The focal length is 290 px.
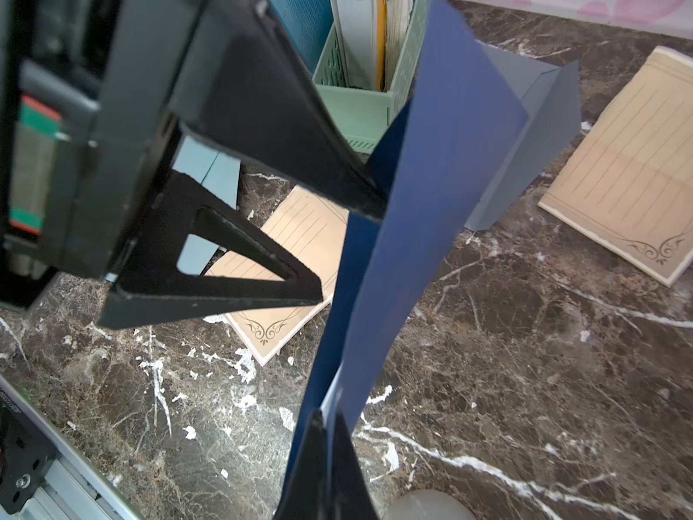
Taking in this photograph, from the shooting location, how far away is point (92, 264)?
71 millimetres

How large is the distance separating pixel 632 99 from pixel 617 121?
0.022 metres

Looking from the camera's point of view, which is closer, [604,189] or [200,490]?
[200,490]

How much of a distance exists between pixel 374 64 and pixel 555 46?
0.793 feet

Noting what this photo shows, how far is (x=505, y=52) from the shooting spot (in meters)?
0.383

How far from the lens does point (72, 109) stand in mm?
51

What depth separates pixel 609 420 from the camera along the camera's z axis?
0.273 meters

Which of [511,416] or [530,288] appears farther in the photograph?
[530,288]

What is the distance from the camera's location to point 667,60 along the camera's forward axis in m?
0.321

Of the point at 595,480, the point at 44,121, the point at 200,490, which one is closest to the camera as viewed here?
the point at 44,121

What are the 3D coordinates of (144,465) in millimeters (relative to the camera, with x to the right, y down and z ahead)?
(-225, 212, 304)

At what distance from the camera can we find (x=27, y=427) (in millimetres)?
321

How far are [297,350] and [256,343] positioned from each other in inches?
1.84

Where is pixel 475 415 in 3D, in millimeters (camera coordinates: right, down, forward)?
(120, 137, 284)

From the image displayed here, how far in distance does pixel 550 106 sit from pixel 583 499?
359 millimetres

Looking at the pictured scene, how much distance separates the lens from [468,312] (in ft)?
1.011

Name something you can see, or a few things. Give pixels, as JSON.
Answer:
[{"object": "envelope", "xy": [428, 180]}, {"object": "tan lined letter paper", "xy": [293, 242]}]

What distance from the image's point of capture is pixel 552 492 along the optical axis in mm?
263
